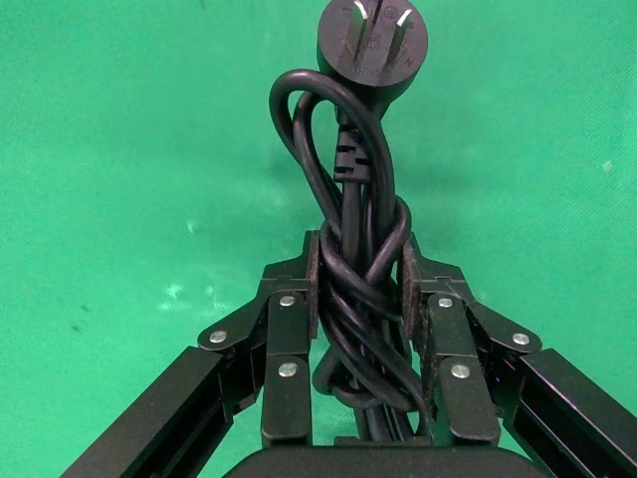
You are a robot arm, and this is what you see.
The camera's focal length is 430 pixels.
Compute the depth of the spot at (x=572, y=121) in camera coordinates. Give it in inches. Estimated at 7.5 in.
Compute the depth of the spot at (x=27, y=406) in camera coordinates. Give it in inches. Estimated at 8.4 in.
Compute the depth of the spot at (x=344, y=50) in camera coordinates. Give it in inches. Estimated at 5.3 in.
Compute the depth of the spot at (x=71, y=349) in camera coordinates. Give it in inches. Estimated at 8.3 in.
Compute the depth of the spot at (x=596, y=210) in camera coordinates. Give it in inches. Estimated at 7.7 in.
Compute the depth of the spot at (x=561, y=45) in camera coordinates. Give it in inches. Estimated at 7.4 in.
